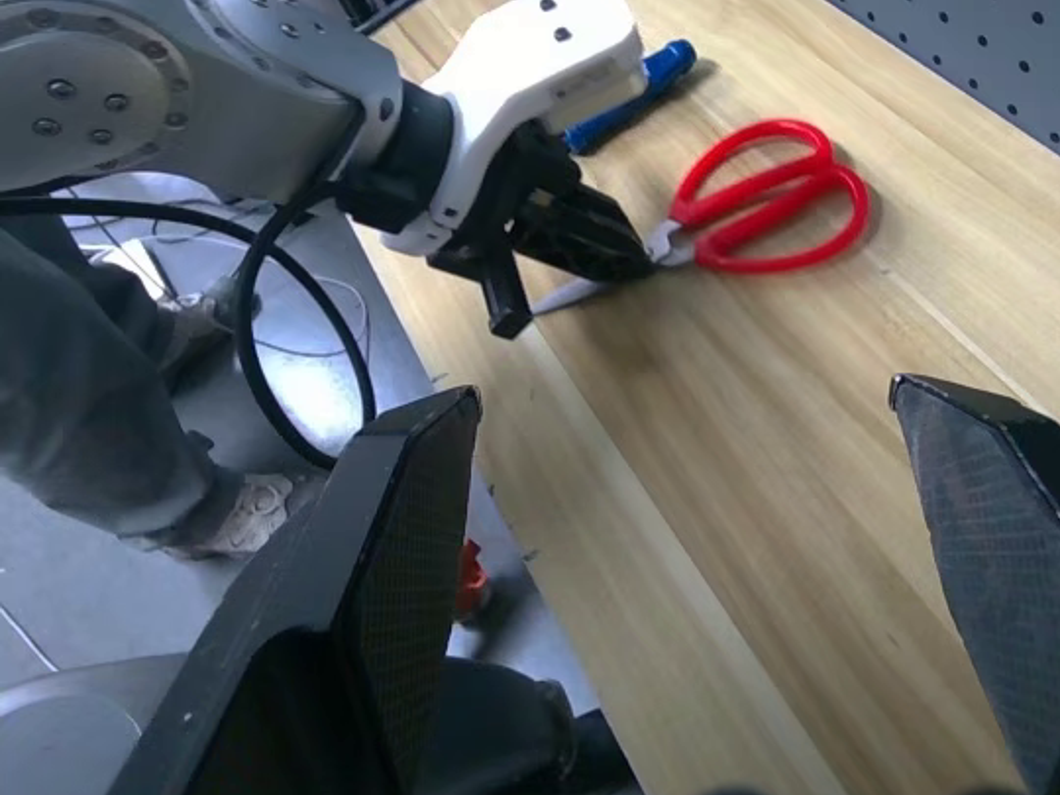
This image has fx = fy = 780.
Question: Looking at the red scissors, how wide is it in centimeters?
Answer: approximately 9.0 centimeters

